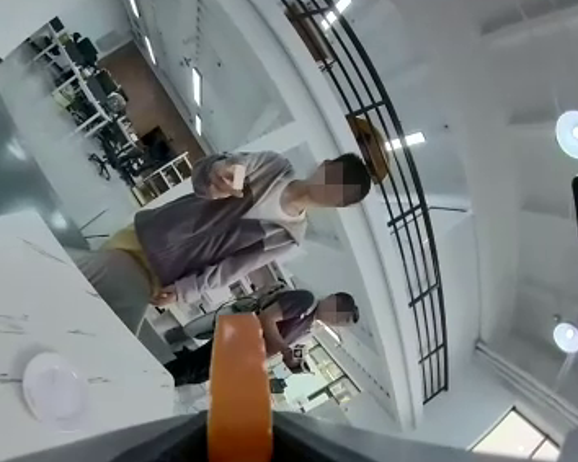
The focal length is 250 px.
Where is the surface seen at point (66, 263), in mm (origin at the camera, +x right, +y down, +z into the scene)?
(-577, 57, 479)

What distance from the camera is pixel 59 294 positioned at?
0.392 metres

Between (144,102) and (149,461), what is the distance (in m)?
6.636

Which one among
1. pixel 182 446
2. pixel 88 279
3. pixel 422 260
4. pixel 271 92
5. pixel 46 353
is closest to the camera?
pixel 182 446

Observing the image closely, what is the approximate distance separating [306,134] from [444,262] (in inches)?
113.66

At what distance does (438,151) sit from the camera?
4.390 metres

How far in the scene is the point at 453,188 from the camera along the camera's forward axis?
14.497 ft

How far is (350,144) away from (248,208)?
6.279ft

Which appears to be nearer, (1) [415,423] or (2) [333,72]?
(2) [333,72]

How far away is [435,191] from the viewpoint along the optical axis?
4.827 m

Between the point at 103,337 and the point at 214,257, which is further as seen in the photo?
the point at 214,257

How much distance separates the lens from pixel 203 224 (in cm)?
88.7

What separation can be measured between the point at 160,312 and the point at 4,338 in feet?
8.926

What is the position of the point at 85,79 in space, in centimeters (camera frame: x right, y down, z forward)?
(-364.5, -324.2, 358.5)

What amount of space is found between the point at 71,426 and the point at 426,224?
151.21 inches

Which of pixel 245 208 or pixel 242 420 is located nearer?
pixel 242 420

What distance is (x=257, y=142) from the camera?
232.8 centimetres

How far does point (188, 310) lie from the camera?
97.97 inches

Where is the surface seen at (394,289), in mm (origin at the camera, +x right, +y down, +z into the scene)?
(1311, 672, 2958)

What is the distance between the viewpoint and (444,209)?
4218mm

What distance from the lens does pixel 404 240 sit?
3258 millimetres

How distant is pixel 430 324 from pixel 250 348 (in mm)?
4522

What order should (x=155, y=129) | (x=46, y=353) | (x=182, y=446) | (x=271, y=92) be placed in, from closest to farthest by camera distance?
(x=182, y=446) → (x=46, y=353) → (x=271, y=92) → (x=155, y=129)
